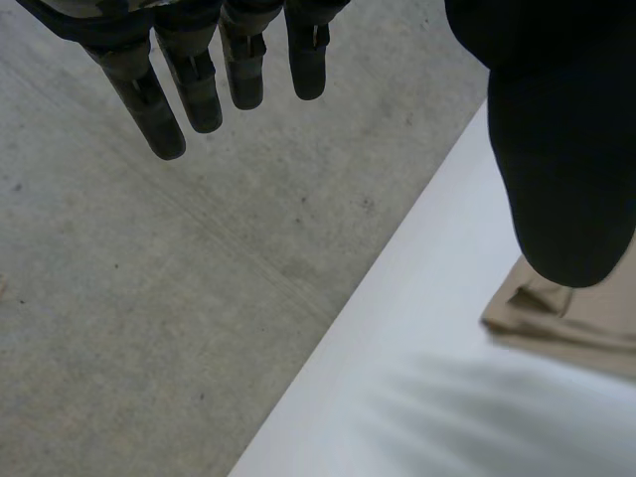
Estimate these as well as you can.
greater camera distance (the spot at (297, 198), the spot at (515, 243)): The spot at (297, 198).
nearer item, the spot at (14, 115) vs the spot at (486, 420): The spot at (486, 420).
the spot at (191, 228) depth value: 609 millimetres.
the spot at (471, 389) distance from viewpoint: 275 millimetres.
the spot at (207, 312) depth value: 595 millimetres.
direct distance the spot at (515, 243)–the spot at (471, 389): 149 millimetres.
